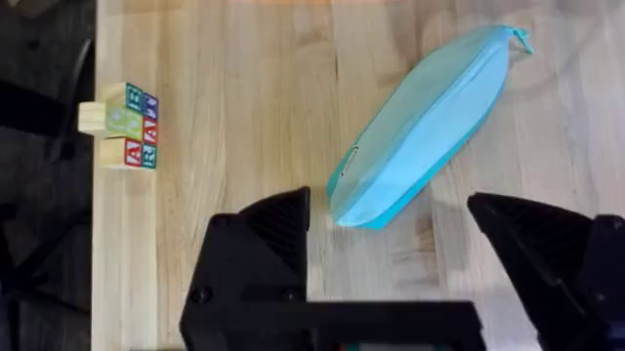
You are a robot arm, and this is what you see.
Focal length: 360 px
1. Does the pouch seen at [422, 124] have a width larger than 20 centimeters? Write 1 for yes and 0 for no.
0
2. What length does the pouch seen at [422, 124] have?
23.2 centimeters.
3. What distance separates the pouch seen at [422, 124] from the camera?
29.1 centimeters.
